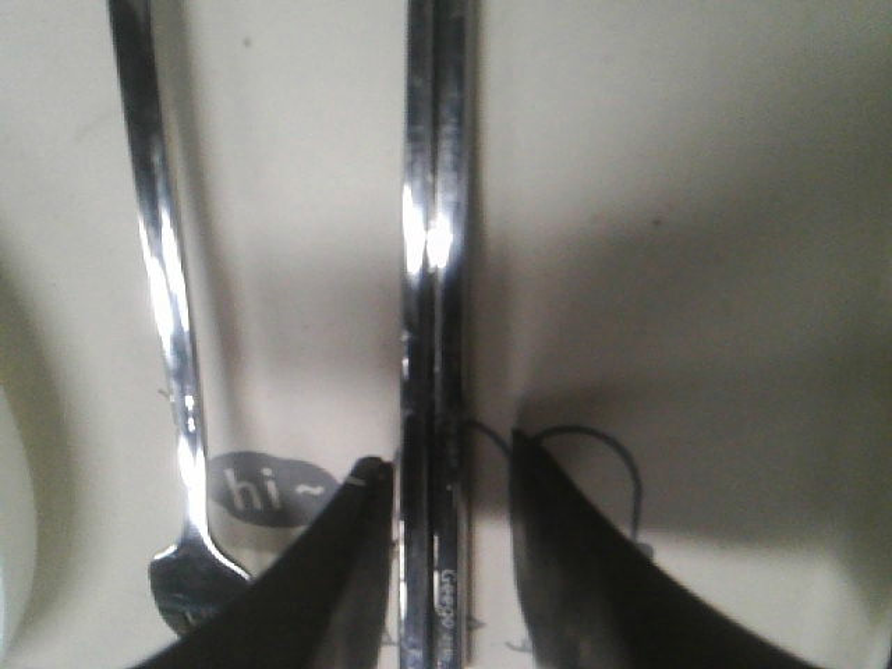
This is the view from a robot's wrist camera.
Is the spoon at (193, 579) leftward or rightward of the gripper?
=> Left, judging by the image.
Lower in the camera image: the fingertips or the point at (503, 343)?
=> The fingertips are lower in the camera image.
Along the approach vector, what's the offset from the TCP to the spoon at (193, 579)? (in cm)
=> Close to 0.9 centimetres.
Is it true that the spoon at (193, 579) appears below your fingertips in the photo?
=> Yes.
